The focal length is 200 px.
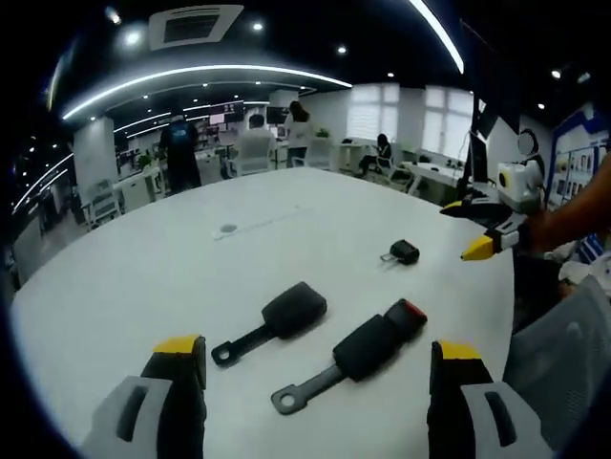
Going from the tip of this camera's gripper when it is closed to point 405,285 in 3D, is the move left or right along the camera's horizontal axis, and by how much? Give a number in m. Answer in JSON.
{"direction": "right", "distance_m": 0.149}

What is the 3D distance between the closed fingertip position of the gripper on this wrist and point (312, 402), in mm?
108

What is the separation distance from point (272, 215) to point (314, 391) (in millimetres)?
446

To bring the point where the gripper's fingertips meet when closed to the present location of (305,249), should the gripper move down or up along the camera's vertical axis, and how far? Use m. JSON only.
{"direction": "up", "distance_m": 0.053}

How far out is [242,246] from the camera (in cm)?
40.0

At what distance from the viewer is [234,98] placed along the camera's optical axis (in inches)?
182.74

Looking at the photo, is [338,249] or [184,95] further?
[184,95]

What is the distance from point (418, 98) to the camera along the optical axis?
3.609 m

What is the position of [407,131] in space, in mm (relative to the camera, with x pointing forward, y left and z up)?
(4196, -2376, 2942)

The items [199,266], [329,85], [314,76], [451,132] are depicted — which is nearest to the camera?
[199,266]

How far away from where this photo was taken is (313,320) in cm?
24.3

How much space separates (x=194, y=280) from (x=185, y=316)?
81 millimetres

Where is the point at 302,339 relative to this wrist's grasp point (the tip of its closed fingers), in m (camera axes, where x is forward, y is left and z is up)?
(0.112, 0.018, -0.055)

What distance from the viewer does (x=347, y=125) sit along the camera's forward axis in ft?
16.815

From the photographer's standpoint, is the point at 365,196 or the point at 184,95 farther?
the point at 184,95

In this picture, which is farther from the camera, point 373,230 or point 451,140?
point 451,140

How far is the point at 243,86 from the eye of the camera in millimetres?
4246

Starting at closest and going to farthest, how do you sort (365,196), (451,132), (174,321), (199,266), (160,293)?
(174,321)
(160,293)
(199,266)
(365,196)
(451,132)

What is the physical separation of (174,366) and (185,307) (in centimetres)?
23.6

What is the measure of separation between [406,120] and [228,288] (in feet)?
18.473

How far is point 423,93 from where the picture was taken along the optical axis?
344.5 centimetres

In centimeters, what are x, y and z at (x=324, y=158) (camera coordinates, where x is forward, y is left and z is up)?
(392.3, -20.1, 182.6)

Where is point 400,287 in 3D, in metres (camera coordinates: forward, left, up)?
(0.309, -0.142, -0.067)

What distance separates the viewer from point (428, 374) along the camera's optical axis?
17.7cm

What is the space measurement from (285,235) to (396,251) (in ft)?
0.773

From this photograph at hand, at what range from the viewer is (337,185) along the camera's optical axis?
0.820m

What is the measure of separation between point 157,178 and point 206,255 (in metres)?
2.721
